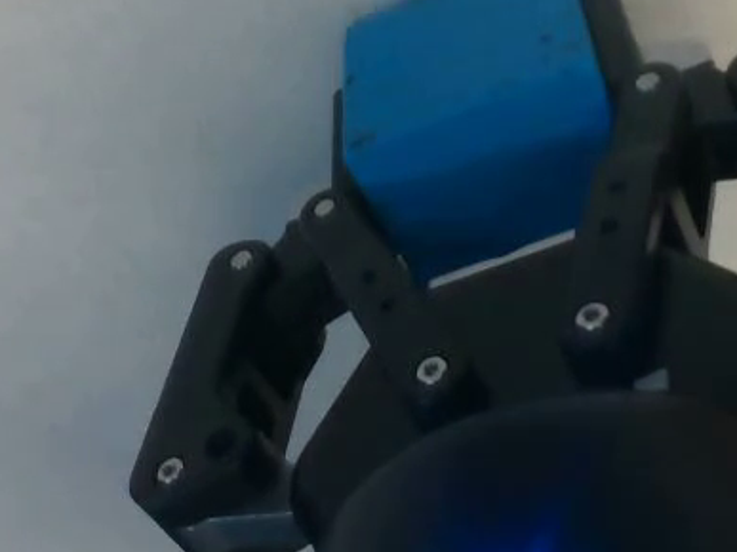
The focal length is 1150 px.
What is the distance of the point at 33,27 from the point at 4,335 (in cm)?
11.2

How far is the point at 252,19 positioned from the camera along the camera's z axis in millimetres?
270

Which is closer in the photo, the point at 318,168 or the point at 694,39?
the point at 694,39

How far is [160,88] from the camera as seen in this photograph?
0.285 m

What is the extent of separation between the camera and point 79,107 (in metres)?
0.290

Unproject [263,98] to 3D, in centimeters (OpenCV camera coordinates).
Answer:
(-2.6, -4.4, 28.5)

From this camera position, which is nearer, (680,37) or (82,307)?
(680,37)

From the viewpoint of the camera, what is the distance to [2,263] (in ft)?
1.079

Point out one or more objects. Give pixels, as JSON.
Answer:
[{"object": "cube", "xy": [471, 105]}]

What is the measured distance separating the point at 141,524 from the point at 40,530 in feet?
0.123

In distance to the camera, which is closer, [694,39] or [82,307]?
[694,39]

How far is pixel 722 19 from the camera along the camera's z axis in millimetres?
265

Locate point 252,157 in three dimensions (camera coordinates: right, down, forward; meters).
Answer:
(-0.030, -0.031, 0.298)

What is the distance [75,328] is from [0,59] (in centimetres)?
9.4

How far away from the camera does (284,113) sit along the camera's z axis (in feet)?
0.943

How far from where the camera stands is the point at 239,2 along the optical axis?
267 millimetres

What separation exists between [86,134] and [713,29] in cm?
15.5

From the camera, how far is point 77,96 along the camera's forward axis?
28.8 cm
